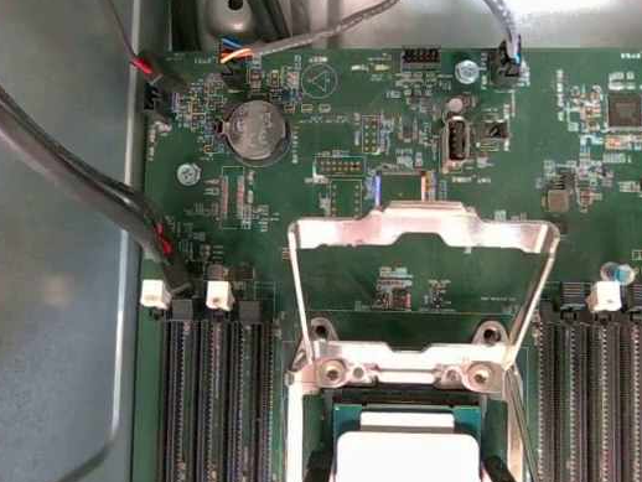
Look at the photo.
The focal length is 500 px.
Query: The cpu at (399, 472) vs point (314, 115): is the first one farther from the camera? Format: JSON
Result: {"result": false}
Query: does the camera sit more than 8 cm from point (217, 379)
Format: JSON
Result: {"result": true}
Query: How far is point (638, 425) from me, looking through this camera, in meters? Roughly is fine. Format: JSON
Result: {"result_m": 0.15}
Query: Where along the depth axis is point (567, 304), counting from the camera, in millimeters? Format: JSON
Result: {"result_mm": 138}
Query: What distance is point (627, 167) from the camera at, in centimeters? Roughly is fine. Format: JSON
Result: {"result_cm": 16}
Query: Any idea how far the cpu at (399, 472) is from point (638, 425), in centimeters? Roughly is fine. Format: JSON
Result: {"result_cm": 8}
